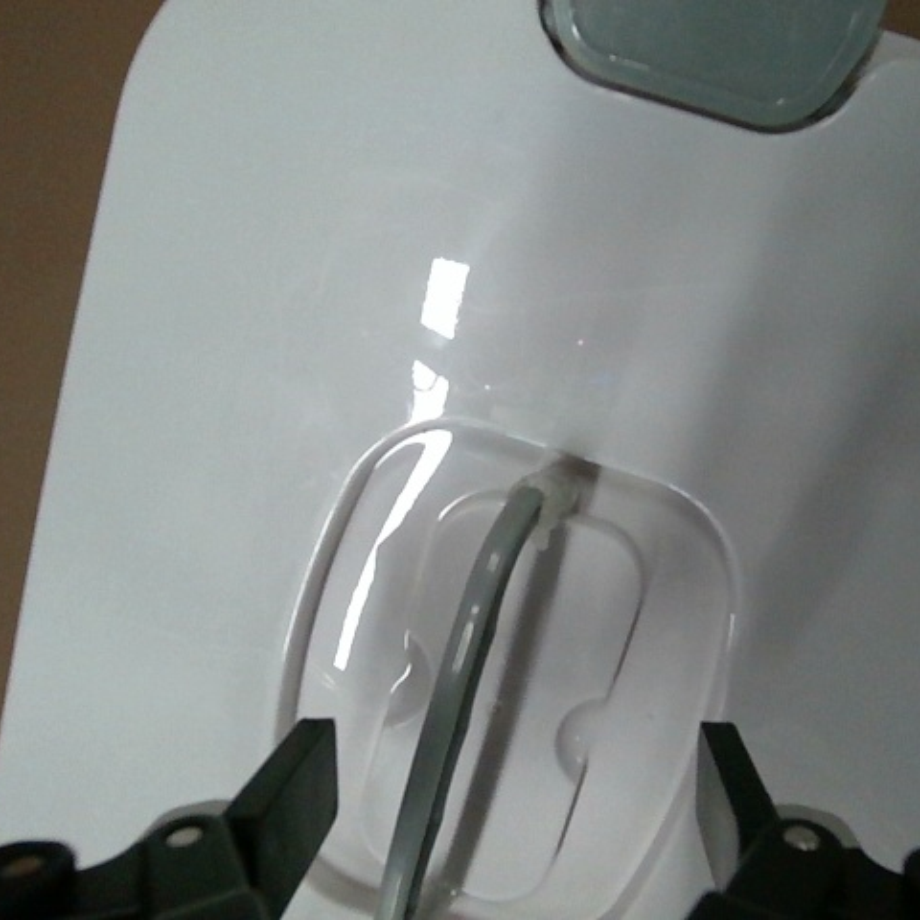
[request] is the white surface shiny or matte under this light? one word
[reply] shiny
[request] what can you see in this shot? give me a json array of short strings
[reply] ["glossy white panel", "grey handle", "grey-green rounded piece", "black gripper fingers", "brown surface"]
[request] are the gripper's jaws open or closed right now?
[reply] open
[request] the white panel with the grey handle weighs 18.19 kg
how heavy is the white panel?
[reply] the white panel weighs 18.19 kg.
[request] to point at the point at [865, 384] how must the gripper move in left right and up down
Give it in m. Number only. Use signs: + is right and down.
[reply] (0.094, -0.082)
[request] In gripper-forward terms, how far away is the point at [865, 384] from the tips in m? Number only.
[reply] 0.048
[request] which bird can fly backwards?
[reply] the hummingbird
